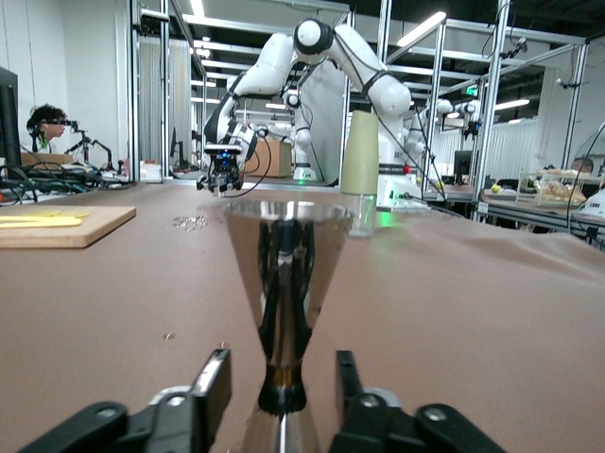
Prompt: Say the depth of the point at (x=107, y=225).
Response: Close to 608 millimeters.

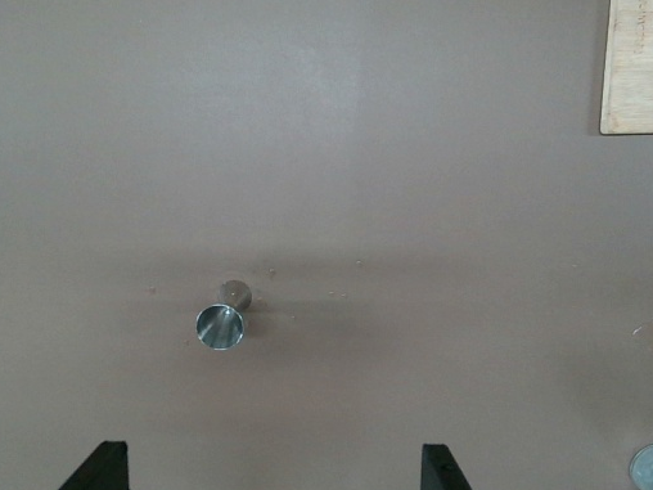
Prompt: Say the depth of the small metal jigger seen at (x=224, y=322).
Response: Close to 502 millimeters.

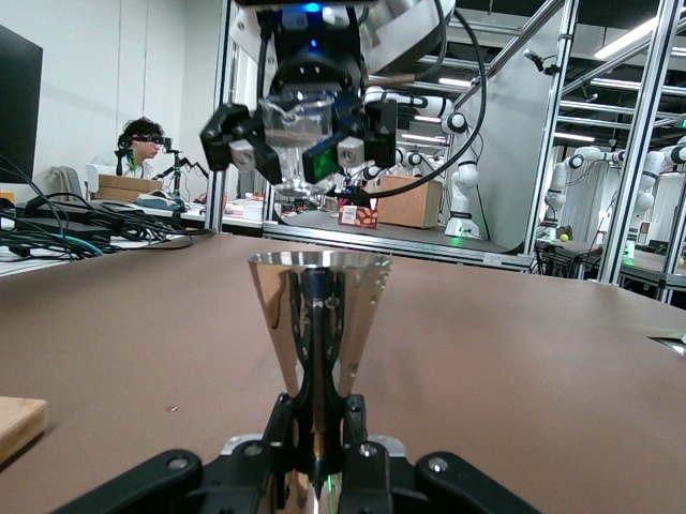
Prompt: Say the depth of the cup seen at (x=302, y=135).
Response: Close to 345 millimeters.

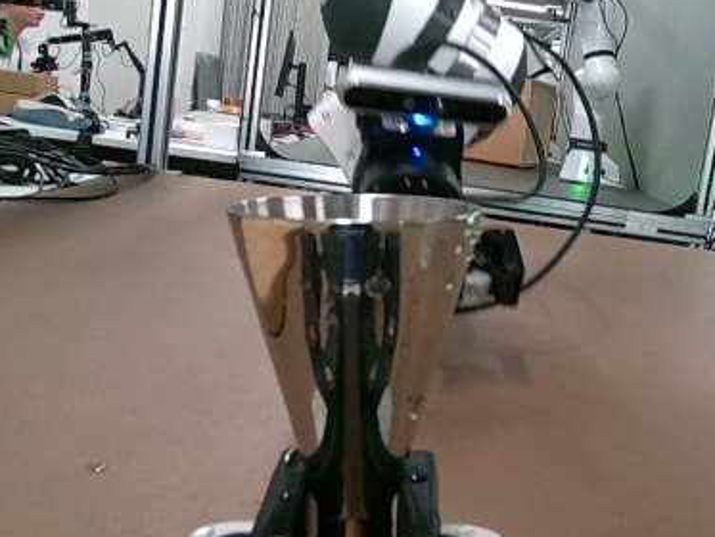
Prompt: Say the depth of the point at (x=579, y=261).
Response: Close to 975 millimeters.

